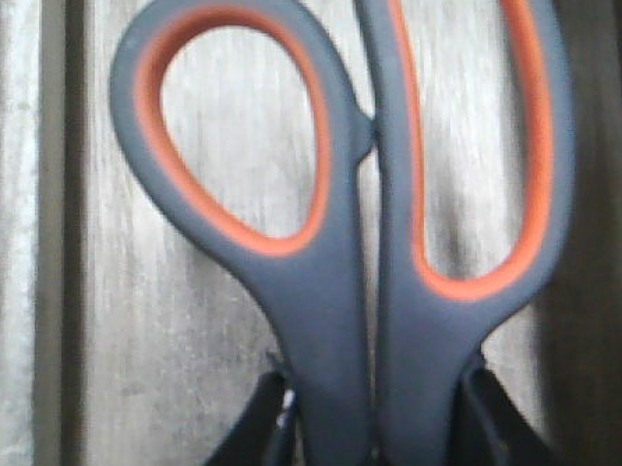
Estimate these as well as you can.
Say how far the tool tip is from the scissors near (374,442).
I estimate 1.7 cm.

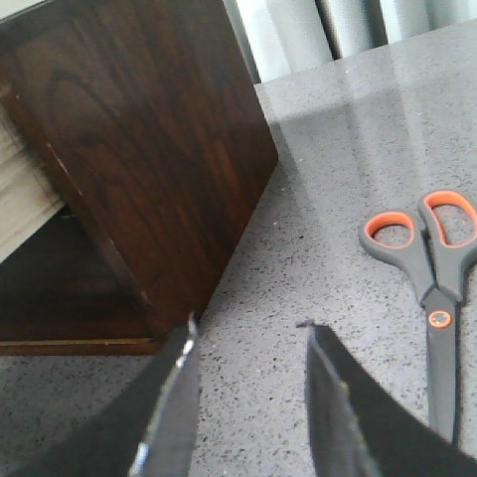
Say how far the tool tip is from the scissors near (437,272).
I estimate 19.1 cm.

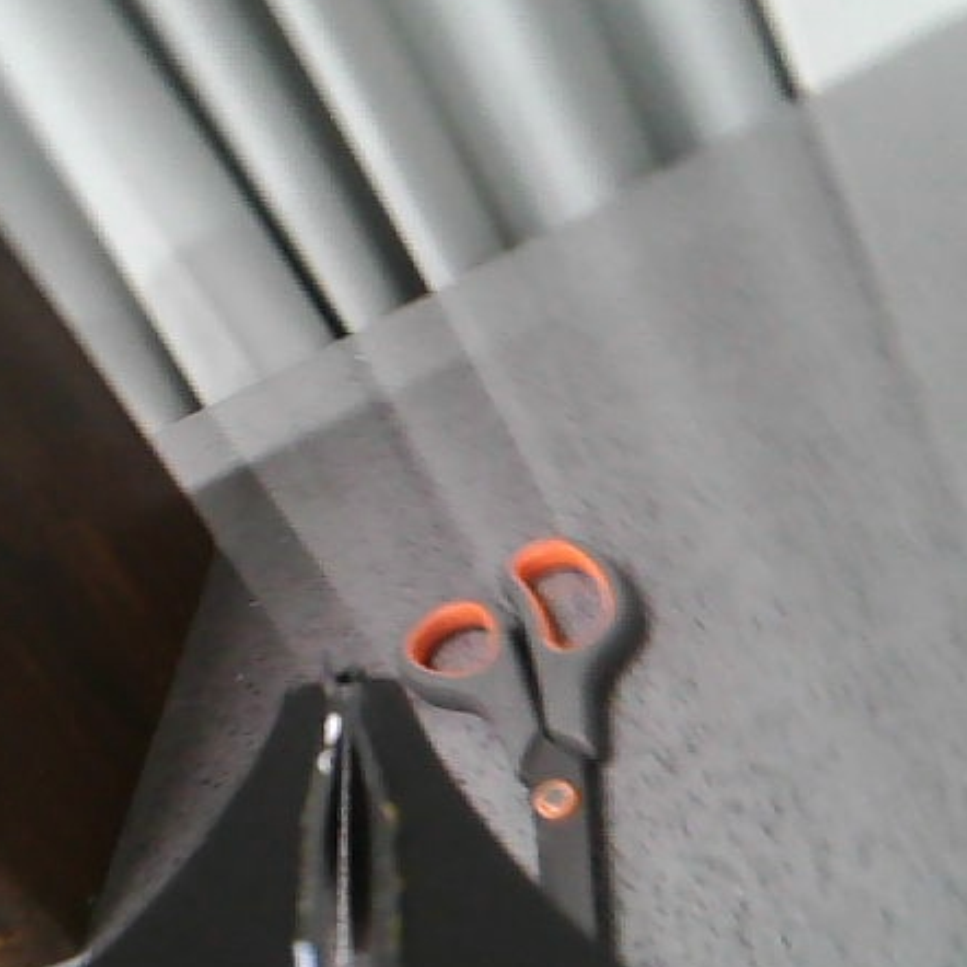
Say how far the tool tip is from the scissors near (534,663).
I estimate 21.0 cm.

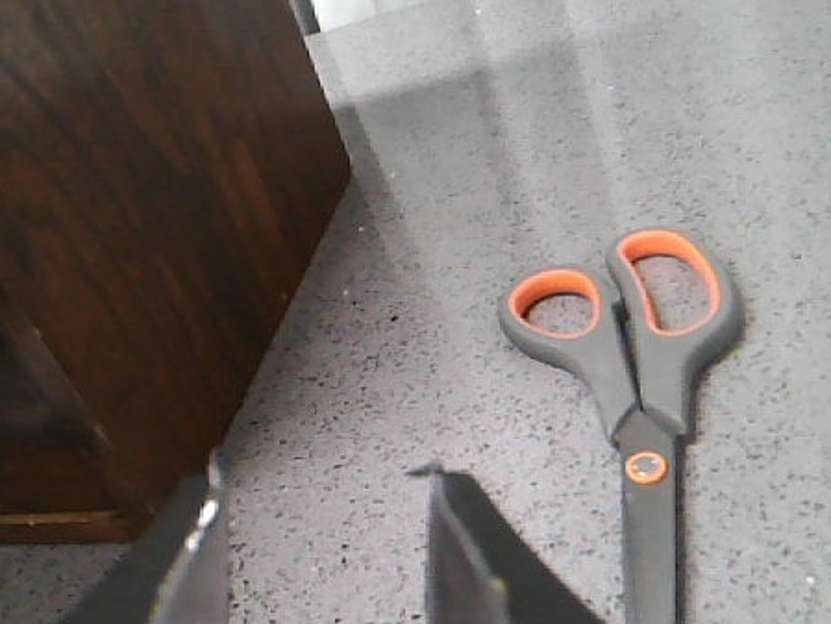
Say how far the tool tip is from the scissors near (639,365).
I estimate 19.6 cm.

